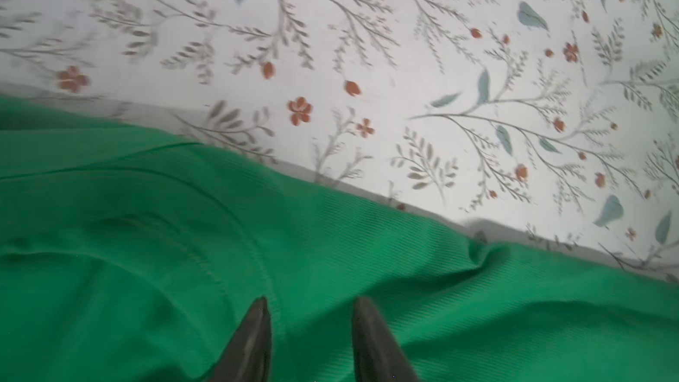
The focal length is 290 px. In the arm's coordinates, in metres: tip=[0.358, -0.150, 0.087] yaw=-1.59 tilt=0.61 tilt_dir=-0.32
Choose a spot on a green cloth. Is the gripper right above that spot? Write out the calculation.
Green cloth: at (118, 235)
Spot straight below the gripper: (288, 265)
Offset right in the picture ~ -0.082 m
Offset up in the picture ~ 0.017 m
Picture right, in the arm's axes = (cos(yaw), sin(yaw)) = (cos(-1.59), sin(-1.59)) = (-0.019, -1.000)
Picture up, in the arm's axes = (-sin(yaw), cos(yaw)) = (1.000, -0.019)
Move = offset right * picture right + offset up * picture up = -0.082 * (-0.019, -1.000) + 0.017 * (1.000, -0.019) = (0.019, 0.082) m
New position = tip + move = (0.358, -0.150) + (0.019, 0.082) = (0.377, -0.068) m
Distance to move = sqrt(0.019**2 + 0.082**2) = 0.084 m
Lined up (within 0.02 m)? 0.084 >= 0.02, so no
